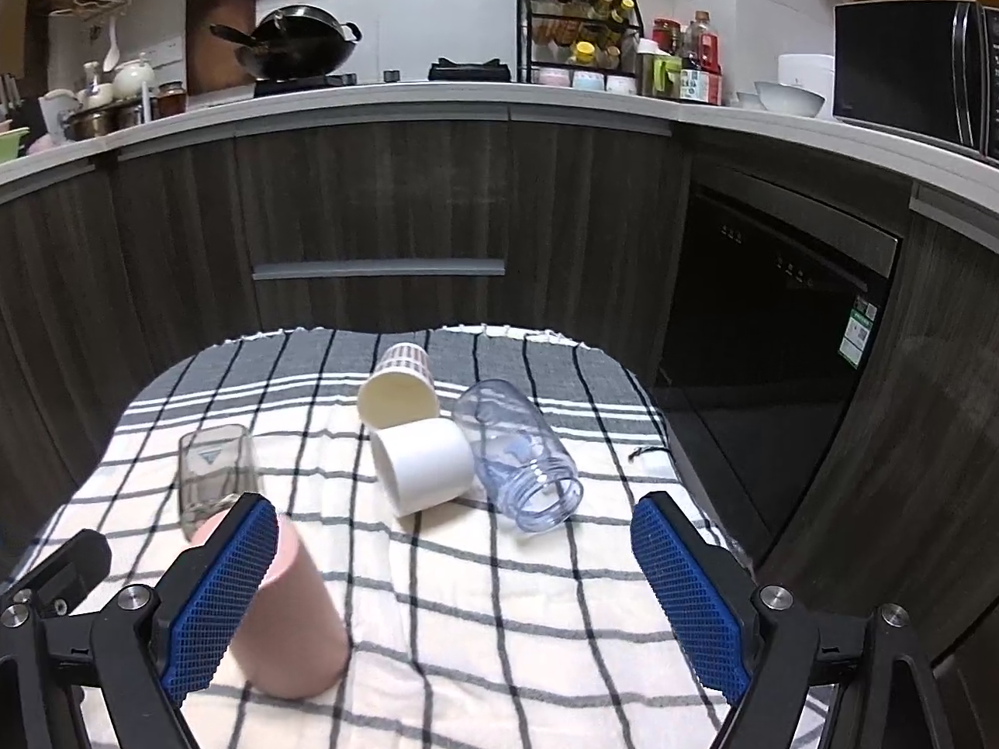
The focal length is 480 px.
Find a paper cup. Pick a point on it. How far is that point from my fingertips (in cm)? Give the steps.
Where the fingertips would meet: at (457, 499), depth: about 12.9 cm
Paper cup: at (397, 395), depth: about 42.3 cm
Forward = object depth - fingertip depth = 42.3 - 12.9 = 29.4 cm
Right of the fingertips: about -5.1 cm
Down from the fingertips: about -1.2 cm
Total distance = sqrt(forward^2 + right^2 + down^2) = sqrt(29.4^2 + (-5.1)^2 + (-1.2)^2) = 29.9 cm
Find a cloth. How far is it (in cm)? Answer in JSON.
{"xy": [517, 688], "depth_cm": 23.3}
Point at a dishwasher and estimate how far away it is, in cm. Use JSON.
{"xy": [785, 279], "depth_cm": 60.4}
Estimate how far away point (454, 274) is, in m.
1.062
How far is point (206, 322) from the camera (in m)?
1.121
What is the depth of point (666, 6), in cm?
104.3
